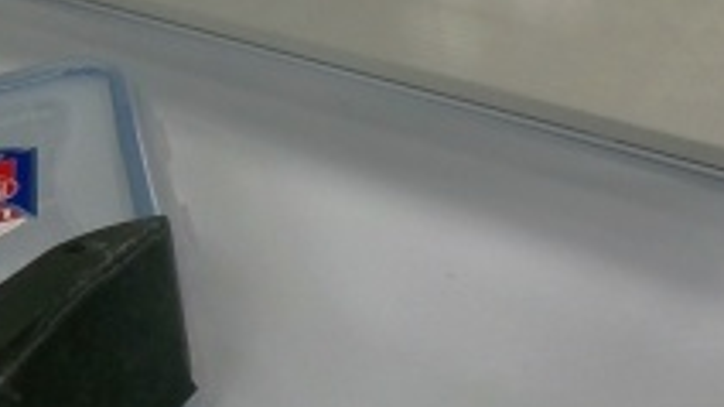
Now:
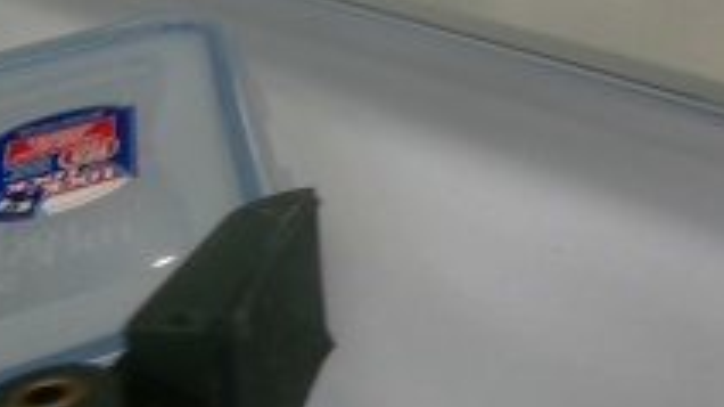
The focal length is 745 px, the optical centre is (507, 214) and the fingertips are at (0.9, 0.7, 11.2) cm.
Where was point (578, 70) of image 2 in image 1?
[477, 107]
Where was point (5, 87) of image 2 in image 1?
out of view
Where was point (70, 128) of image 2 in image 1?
out of view
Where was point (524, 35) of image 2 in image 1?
[423, 76]
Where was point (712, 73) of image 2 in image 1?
[596, 109]
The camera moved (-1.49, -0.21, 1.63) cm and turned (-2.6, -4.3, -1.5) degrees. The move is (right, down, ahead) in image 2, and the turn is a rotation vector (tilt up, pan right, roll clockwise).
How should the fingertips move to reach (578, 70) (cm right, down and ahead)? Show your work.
Match in image 1: (477, 107)
Lens distortion: small
Without the rotation = (477, 107) rotated by (2.6, 4.3, 1.5) degrees = (536, 72)
Shift in x = 536 - 578 = -42 px
Pixels from centre = 536 - 507 = 29 px
Depth = (focal length * move right - pixels from centre * move ahead) / shift = (745 * (-1.49) - 29 * 1.63) / (-42) = (-1110.05 - 47.27) / (-42) = -1157.32 / (-42) = 27.6 cm
Right of the camera = (x - centre x) * depth / focal length = (578 - 507) * 27.6 / 745 = 2.6 cm
Down from the camera = (y - centre y) * depth / focal length = (70 - 214) * 27.6 / 745 = -5.3 cm
From the fingertips = (right, down, depth) - fingertips = (2.6, -5.3, 27.6) - (0.9, 0.7, 11.2) = (1.7, -6.0, 16.4) cm
If I closed now, would that point be between the fingertips? no
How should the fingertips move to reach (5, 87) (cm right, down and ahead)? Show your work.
Match in image 1: out of view, so can't triangulate
Depth ~ 19.5 cm
Right of the camera ~ -13.3 cm
Down from the camera ~ -3.4 cm
From the fingertips = (right, down, depth) - fingertips = (-13.3, -3.4, 19.5) - (0.9, 0.7, 11.2) = (-14.2, -4.1, 8.3) cm
If I closed now, would that point be between the fingertips? no
